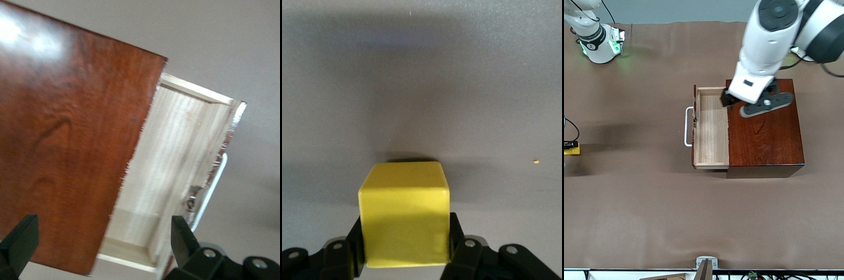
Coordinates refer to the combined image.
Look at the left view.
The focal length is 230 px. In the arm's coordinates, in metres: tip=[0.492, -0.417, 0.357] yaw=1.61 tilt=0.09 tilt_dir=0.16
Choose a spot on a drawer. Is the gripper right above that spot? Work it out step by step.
Drawer: at (164, 158)
Spot straight below the gripper: (110, 167)
Gap right in the image ≈ 0.093 m
Gap up in the image ≈ -0.011 m (measured in the arm's xy plane; from this camera angle, the point appears above the landing spot)
Image right, in the arm's axes = (cos(yaw), sin(yaw)) = (cos(1.61), sin(1.61)) = (-0.039, 0.999)
Image up, in the arm's axes = (-sin(yaw), cos(yaw)) = (-0.999, -0.039)
Move = gap right × image right + gap up × image up = 0.093 × (-0.039, 0.999) + (-0.011) × (-0.999, -0.039) = (0.007, 0.093) m
Target = tip + move = (0.492, -0.417) + (0.007, 0.093) = (0.499, -0.324) m
Distance to move = √(0.007² + 0.093²) = 0.093 m
Lined up (within 0.02 m)? 0.093 ≥ 0.02, so no
